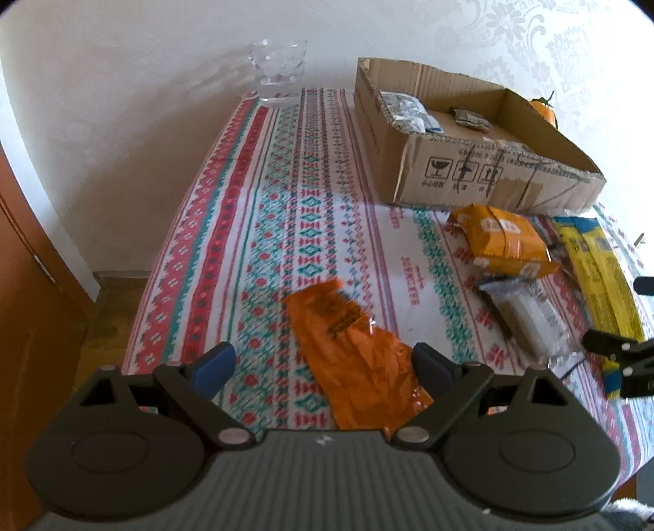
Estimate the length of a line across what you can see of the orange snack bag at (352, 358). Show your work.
Actual size ~ 4.6 cm
Edges: (315, 378), (395, 337)
Apparent size = sqrt((395 - 315)**2 + (378 - 337)**2) = 90 px
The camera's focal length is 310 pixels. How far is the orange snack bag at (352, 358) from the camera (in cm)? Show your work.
Distance from the camera = focal length * actual size / apparent size = 310 * 4.6 / 90 = 15.8 cm
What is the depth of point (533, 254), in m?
0.18
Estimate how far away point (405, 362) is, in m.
0.13
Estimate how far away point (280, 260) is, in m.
0.21
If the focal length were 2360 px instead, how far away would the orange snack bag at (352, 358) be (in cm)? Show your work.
Distance from the camera = focal length * actual size / apparent size = 2360 * 4.6 / 90 = 120.6 cm
